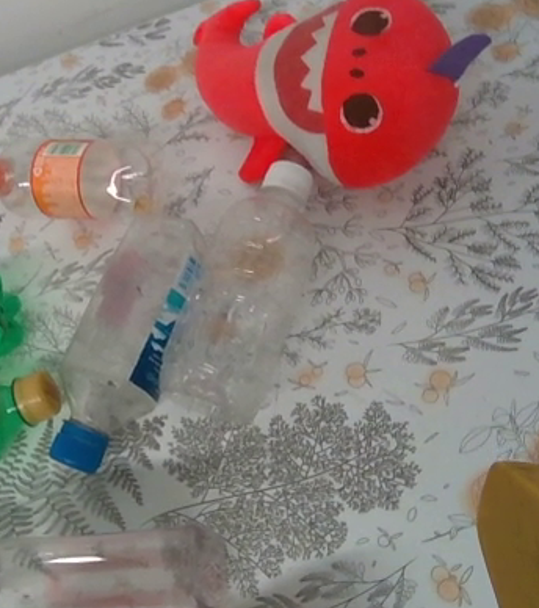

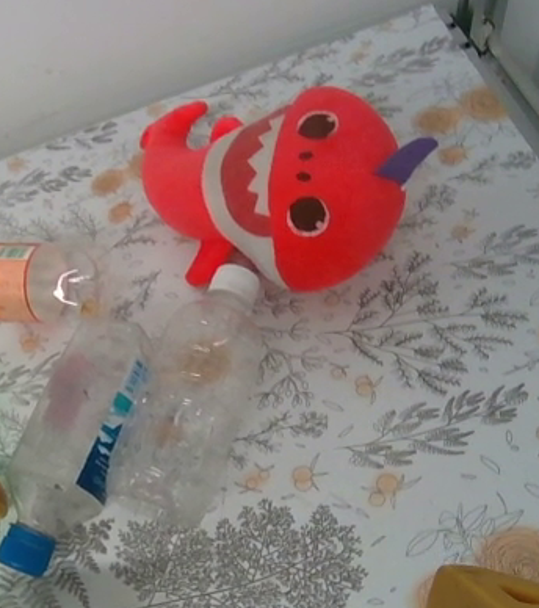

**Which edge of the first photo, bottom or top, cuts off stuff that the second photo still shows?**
top

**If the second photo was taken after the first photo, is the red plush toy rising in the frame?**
no

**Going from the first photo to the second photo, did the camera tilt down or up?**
up

